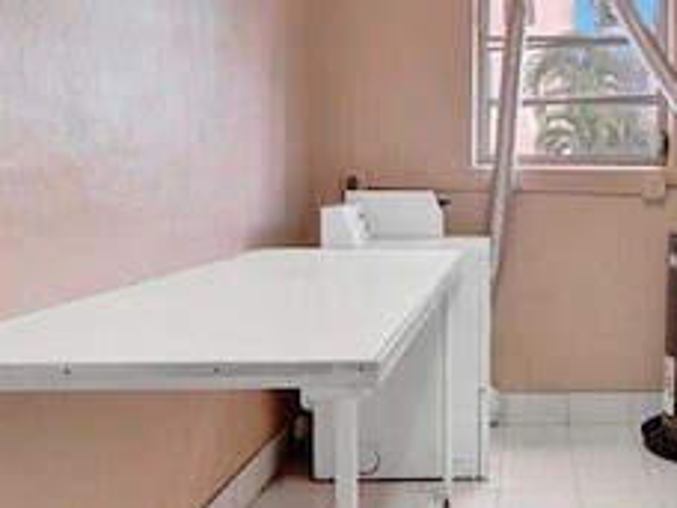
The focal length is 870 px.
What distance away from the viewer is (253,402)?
10.8 feet

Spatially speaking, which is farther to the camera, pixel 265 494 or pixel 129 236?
pixel 265 494

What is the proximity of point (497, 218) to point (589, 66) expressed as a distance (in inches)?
32.6

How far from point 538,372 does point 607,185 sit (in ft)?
2.94

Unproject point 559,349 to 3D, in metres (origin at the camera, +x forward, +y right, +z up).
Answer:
(3.84, 0.99, -0.43)

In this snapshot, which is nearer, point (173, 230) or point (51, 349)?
point (51, 349)

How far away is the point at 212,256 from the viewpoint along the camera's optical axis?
281 cm

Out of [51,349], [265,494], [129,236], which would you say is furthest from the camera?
[265,494]

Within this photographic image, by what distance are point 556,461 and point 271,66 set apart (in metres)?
1.89

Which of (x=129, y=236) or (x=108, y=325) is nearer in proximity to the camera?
(x=108, y=325)

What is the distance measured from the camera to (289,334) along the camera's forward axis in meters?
1.50

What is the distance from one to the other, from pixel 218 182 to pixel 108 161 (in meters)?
0.73

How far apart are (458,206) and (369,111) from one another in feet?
1.90

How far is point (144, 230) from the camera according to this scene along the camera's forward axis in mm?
2327

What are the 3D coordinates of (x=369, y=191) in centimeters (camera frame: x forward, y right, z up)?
(382, 15, 27)

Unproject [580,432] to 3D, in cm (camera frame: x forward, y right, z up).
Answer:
(379, 108, -79)

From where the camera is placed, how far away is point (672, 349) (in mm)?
3390

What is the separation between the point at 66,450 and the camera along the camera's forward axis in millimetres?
2030

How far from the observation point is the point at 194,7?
102 inches

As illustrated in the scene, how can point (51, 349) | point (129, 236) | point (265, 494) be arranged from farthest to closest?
1. point (265, 494)
2. point (129, 236)
3. point (51, 349)

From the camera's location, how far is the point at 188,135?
8.49 ft

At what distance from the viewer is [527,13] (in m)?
3.65

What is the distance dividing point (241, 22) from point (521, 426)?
6.88 ft
